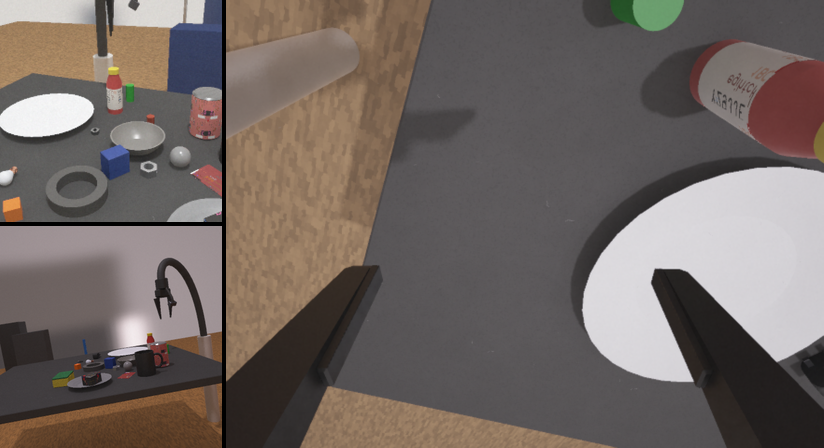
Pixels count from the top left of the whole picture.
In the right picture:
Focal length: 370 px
How far are the fingers' ends from the cylinder at (647, 12)? Use a full sentence. The cylinder at (647, 12) is located 16.5 cm from the end effector's fingertips.
Determine whether the bottle at (764, 95) is positioned to the right of the gripper in the frame. (Y/N) Y
Please report the left/right offset of the plate at (730, 253) from the gripper. Use a full sentence. The arm's lateral step to align the jaws with the plate at (730, 253) is 19.1 cm right.
What is the depth gap between the gripper fingertips and the bottle at (764, 95), along the approach direction only? Use a full sentence. Along the tool axis, the bottle at (764, 95) sits beyond the tool tip by 11.3 cm.
